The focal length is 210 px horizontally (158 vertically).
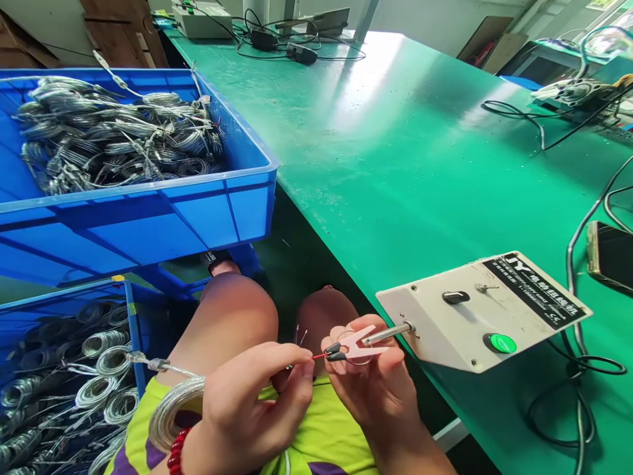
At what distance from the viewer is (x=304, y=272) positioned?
3.421ft

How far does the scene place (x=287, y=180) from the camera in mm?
338

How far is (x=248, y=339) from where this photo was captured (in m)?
0.251

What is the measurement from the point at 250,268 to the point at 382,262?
0.649 metres

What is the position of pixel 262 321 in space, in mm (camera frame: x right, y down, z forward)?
(-72, 148, 273)

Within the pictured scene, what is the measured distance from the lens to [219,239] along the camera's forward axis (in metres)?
0.400

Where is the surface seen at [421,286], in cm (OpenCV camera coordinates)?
(9.3, 5.9, 20.5)

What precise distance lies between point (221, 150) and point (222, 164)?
0.039 meters

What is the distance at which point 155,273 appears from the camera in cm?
61.0

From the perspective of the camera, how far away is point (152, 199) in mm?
219

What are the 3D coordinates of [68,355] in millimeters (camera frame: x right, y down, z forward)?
(-883, 561, 633)

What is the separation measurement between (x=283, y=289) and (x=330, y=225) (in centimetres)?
78.1

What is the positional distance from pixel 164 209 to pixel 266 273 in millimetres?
773

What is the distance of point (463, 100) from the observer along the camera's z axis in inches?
28.41

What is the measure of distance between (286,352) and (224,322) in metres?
0.146

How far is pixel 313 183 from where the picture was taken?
0.344 m

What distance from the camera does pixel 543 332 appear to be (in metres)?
0.206
